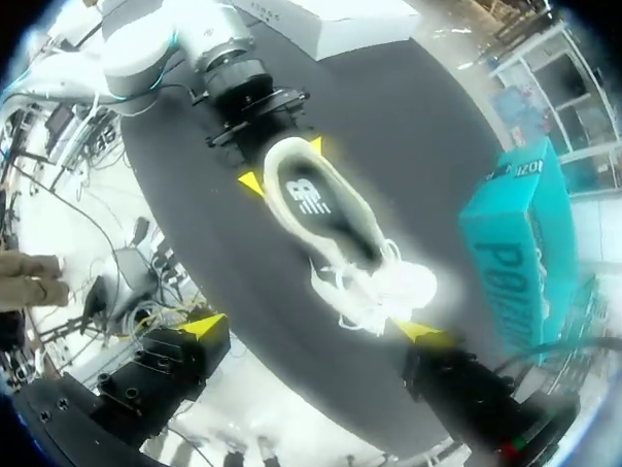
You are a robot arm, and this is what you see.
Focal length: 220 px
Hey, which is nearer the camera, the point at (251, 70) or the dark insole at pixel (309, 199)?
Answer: The point at (251, 70)
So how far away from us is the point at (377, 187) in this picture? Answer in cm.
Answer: Approx. 31.6 centimeters
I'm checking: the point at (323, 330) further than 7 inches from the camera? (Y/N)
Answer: Y
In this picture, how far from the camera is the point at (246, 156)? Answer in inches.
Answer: Approx. 11.7 inches
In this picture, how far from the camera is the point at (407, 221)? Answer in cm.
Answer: Approx. 32.0 centimeters
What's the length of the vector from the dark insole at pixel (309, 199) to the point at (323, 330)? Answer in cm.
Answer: Approx. 19.3 centimeters
